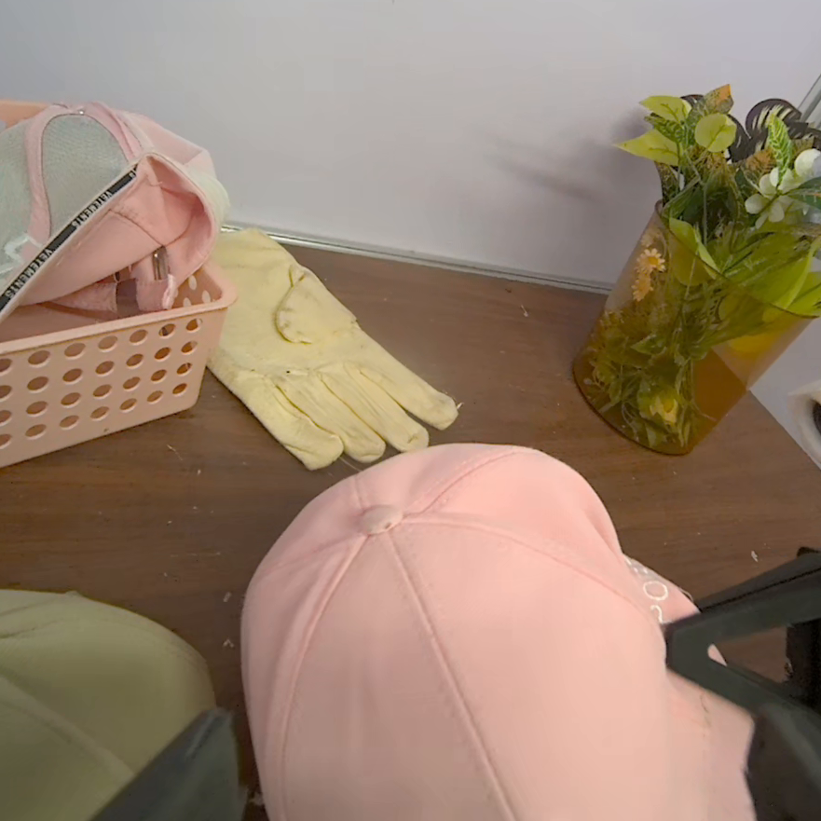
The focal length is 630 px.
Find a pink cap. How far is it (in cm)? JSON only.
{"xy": [459, 655], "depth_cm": 16.6}
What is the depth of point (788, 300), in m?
0.50
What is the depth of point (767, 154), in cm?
47.0
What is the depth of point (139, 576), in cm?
30.2
